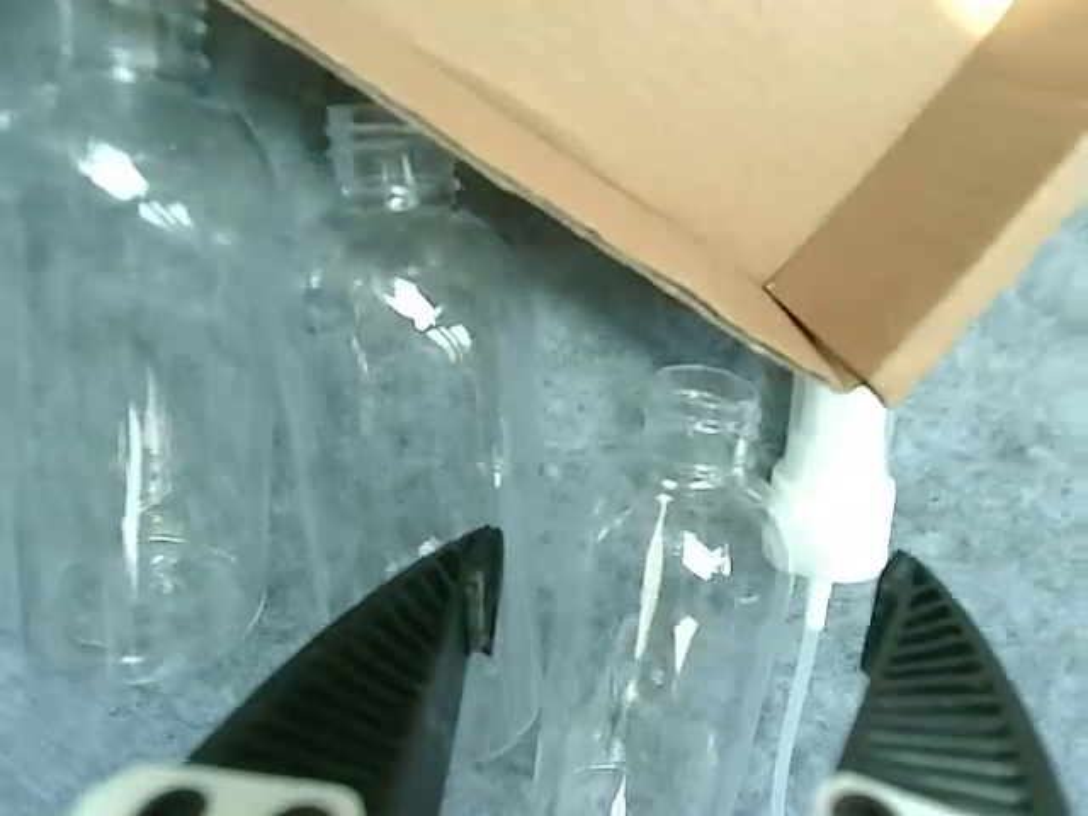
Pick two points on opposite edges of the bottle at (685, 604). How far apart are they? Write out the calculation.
Physical size ≈ 4.5 cm
Opposite edges: (585, 580), (781, 628)
Size in the image = √((781 − 585)² + (628 − 580)²) = 202 px
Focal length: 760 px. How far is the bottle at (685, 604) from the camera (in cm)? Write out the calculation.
Depth = focal length × physical size ÷ size in the image = 760 × 4.5 ÷ 202 = 16.9 cm
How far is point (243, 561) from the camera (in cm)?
16.7
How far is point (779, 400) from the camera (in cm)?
14.9
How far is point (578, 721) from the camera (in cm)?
18.1
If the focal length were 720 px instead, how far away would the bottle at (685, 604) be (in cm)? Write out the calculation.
Depth = focal length × physical size ÷ size in the image = 720 × 4.5 ÷ 202 = 16.0 cm
